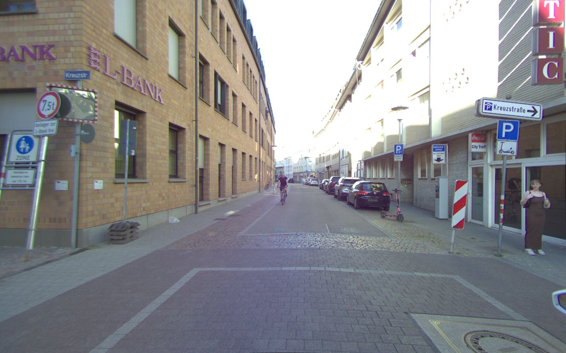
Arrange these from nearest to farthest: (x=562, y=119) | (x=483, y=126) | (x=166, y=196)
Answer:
(x=562, y=119), (x=483, y=126), (x=166, y=196)

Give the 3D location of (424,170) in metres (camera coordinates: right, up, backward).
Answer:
(7.02, 0.40, -14.61)

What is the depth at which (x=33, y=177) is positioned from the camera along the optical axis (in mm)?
5872

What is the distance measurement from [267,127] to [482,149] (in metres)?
40.3

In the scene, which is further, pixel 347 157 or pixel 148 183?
pixel 347 157

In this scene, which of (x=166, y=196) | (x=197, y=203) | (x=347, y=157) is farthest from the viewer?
(x=347, y=157)

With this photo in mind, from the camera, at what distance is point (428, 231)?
28.1 feet

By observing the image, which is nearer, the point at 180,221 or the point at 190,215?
the point at 180,221

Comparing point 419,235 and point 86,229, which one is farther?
point 419,235

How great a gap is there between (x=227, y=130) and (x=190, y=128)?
603cm

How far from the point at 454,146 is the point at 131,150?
11.7m

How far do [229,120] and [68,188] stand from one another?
13.4 m

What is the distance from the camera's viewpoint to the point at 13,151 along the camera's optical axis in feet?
19.5

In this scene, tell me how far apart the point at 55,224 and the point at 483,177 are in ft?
40.1

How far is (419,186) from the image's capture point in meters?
15.4

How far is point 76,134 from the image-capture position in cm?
646

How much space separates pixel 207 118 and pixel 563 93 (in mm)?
13363

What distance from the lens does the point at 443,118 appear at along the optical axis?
11.7m

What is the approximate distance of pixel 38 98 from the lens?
6005 mm

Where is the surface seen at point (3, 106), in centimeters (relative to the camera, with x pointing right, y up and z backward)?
(-686, 168, -706)

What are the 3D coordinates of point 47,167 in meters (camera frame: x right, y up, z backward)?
(-5.39, 0.24, -6.58)

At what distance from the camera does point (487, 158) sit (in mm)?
9523

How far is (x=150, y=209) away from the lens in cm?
946
